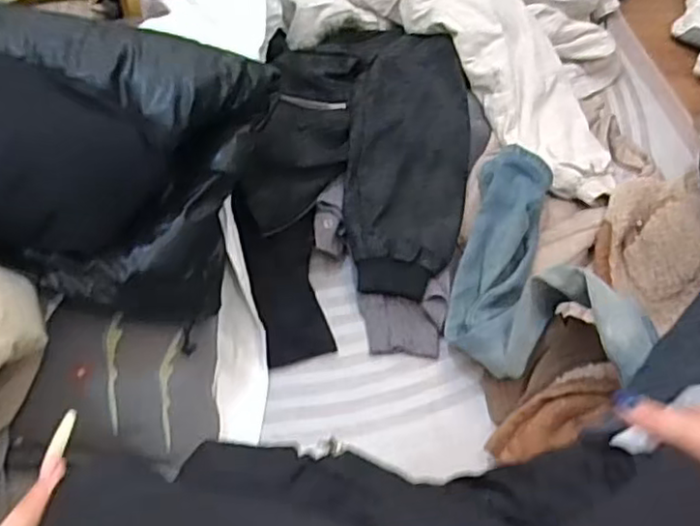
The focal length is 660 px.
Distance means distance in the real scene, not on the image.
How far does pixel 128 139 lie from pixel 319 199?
0.349 metres

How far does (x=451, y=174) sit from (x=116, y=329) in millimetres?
526

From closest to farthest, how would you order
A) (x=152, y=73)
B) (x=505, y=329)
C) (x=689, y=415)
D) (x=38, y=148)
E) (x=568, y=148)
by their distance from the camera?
(x=689, y=415), (x=38, y=148), (x=152, y=73), (x=505, y=329), (x=568, y=148)

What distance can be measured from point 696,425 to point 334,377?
20.72 inches

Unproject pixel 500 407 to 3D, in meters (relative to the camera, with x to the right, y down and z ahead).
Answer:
(0.193, 0.186, 0.854)

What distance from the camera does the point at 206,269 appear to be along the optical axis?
755 millimetres

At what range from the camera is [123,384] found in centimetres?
74.5

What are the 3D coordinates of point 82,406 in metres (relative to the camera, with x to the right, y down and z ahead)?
(-0.297, 0.160, 0.738)

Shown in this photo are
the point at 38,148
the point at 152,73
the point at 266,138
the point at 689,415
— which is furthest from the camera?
the point at 266,138

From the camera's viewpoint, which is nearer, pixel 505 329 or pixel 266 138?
pixel 505 329

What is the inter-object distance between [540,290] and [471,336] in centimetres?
10.7

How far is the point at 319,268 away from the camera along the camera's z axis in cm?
99.0

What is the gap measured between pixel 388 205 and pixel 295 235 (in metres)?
0.142

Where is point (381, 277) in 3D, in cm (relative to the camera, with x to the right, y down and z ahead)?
(4.5, 2.1, 94.2)

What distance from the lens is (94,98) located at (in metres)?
0.686

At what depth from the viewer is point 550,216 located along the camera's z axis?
3.437 feet

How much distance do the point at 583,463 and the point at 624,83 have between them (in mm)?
1028

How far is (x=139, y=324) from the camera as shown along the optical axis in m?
0.750

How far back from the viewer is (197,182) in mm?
753

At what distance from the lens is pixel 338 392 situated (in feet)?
2.881

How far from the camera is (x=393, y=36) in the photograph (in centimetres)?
125.1

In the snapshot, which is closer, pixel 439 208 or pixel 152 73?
pixel 152 73
